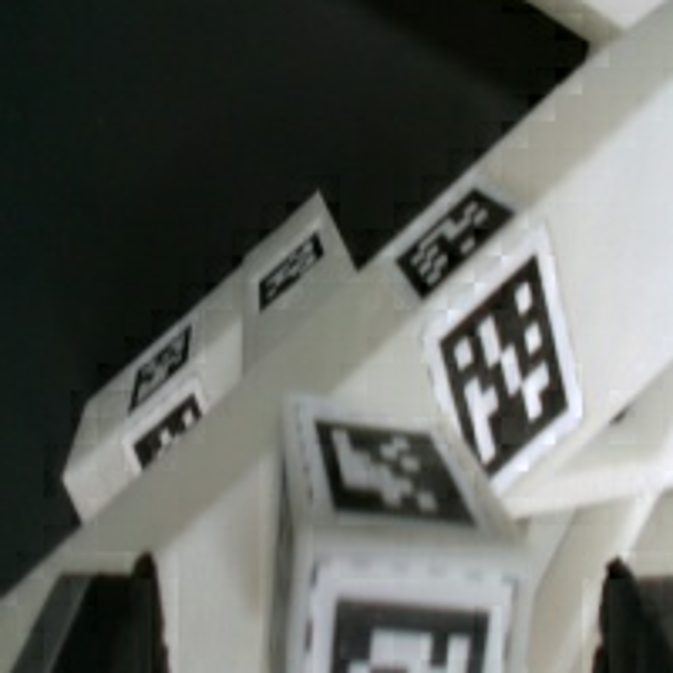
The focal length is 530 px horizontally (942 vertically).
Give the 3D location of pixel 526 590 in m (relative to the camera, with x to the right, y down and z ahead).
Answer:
(0.023, 0.017, 0.063)

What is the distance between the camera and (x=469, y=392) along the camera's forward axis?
3.65 inches

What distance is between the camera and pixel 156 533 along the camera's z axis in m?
0.094

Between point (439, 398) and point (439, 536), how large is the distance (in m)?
0.031

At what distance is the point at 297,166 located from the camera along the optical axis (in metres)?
0.184

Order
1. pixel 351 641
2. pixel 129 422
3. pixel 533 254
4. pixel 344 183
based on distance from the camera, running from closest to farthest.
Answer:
pixel 351 641 → pixel 533 254 → pixel 129 422 → pixel 344 183

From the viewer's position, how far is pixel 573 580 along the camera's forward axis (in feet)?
0.399

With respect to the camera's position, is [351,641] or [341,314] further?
[341,314]

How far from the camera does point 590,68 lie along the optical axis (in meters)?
0.106

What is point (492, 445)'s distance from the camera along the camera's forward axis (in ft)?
0.311

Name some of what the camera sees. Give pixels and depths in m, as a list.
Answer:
- tagged block (402, 634): 0.061 m

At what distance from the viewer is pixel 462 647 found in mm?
63

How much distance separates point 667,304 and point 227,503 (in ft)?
0.268

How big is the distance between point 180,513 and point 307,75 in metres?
0.111

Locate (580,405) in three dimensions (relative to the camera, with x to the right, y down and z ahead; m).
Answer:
(0.045, 0.007, 0.097)

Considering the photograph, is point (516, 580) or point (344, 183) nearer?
point (516, 580)

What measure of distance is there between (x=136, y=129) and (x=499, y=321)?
13.1 centimetres

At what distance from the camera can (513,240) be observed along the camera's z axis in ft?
0.297
